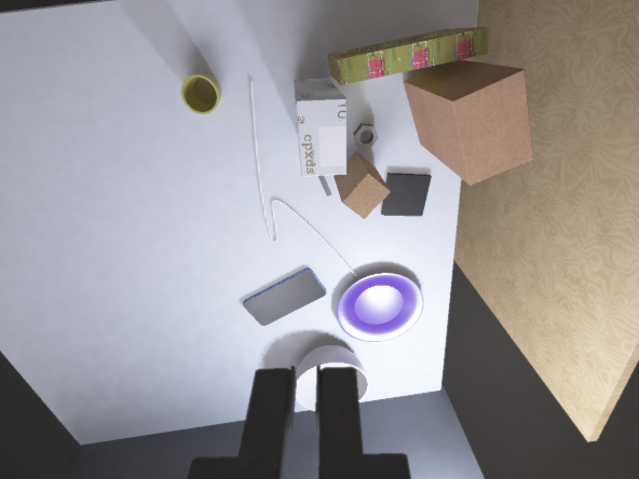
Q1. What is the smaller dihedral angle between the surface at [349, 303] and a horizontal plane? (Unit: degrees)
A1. 20°.

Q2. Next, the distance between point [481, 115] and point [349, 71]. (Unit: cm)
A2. 15 centimeters.

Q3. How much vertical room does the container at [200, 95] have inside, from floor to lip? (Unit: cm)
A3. 4 centimeters.

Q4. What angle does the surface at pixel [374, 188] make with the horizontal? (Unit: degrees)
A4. 1°.

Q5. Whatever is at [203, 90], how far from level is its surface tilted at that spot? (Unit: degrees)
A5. 0°.

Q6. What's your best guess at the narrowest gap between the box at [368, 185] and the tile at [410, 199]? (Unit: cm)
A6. 2 centimeters.

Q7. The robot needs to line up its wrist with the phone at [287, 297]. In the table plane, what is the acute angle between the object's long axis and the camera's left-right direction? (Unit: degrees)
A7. 30°.

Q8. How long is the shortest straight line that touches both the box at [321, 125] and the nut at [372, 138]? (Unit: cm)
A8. 4 centimeters.

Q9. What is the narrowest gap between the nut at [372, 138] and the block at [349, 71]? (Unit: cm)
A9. 7 centimeters.

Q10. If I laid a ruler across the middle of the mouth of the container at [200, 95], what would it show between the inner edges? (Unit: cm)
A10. 4 centimeters.

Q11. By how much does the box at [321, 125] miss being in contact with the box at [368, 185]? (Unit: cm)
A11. 5 centimeters.

